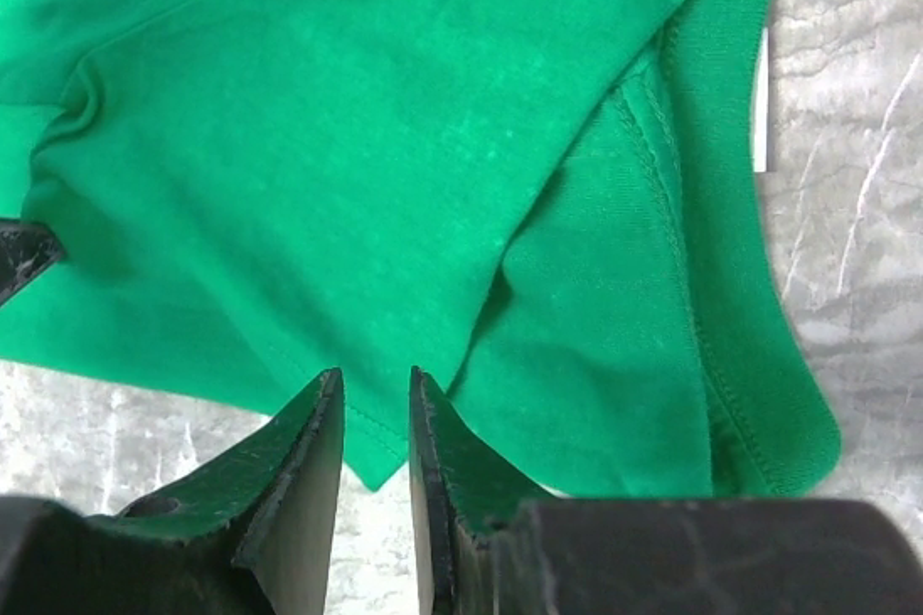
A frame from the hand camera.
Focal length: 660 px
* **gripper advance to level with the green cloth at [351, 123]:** 7.4 centimeters
